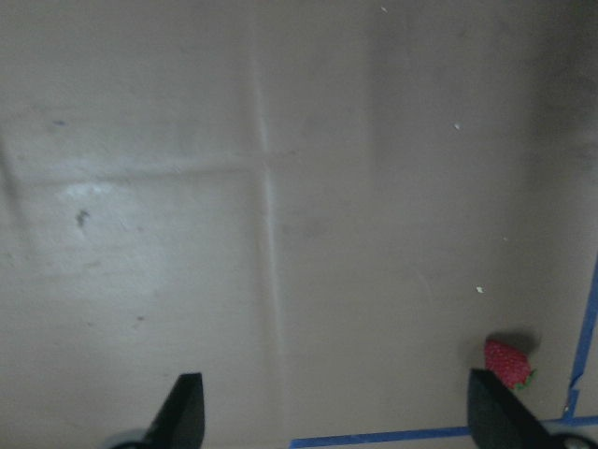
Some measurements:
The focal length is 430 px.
How far is the point at (195, 116) from where the picture was taken?
a) 127 mm
b) 260 mm
c) 529 mm
Answer: b
Which lies at the greater depth: the point at (497, 16) or the point at (444, 222)?
a) the point at (444, 222)
b) the point at (497, 16)
Answer: a
In this picture, how far from the camera is the point at (229, 128)?
a) 163 mm
b) 263 mm
c) 425 mm
Answer: b
